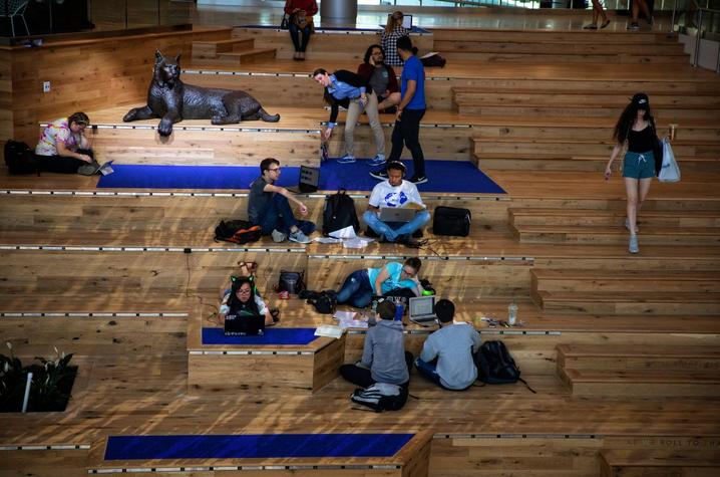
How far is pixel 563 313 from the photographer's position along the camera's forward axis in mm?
10000

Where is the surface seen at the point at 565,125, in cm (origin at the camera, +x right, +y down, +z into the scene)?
(247, -136, 1293)

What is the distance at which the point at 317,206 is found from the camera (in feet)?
36.0

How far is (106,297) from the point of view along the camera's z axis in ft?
33.0

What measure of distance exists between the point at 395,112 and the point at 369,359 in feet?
16.3

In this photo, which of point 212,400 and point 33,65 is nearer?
point 212,400

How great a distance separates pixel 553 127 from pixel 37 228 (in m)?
6.09

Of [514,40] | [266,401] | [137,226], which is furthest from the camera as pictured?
[514,40]

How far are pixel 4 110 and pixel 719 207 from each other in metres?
7.59

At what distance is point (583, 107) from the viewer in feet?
44.5

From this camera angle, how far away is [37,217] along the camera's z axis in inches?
414

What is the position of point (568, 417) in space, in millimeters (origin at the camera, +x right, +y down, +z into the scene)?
(1712, 1469, 8836)

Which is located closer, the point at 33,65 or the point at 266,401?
the point at 266,401

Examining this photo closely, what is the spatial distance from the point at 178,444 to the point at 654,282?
4825mm

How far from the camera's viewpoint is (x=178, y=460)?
789cm

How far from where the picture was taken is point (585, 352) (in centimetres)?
945

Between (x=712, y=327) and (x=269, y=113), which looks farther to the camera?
(x=269, y=113)

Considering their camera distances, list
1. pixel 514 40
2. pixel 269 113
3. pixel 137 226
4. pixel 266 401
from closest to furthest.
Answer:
pixel 266 401, pixel 137 226, pixel 269 113, pixel 514 40

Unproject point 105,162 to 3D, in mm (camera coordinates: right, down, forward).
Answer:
(-2752, -825, 11625)

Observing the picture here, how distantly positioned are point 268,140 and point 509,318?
12.2ft

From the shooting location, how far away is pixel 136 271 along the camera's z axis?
1020 centimetres

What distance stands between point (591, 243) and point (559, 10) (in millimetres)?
10045

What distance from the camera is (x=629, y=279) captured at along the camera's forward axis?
10273 millimetres
